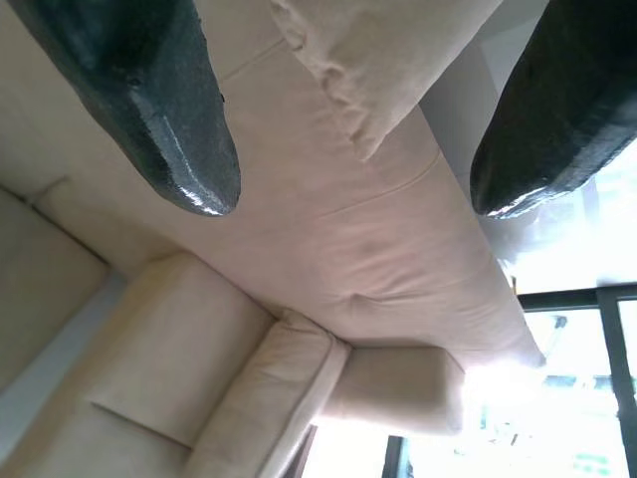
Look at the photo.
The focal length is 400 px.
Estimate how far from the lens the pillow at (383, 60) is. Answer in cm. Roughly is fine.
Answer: About 36cm.
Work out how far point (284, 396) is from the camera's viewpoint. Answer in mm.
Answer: Estimated at 970mm.
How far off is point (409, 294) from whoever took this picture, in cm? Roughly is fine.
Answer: Roughly 87cm from the viewpoint.
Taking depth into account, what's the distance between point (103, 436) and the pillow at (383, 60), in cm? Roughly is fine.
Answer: Straight line: 92cm.
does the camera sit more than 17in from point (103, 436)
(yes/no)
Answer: Yes.
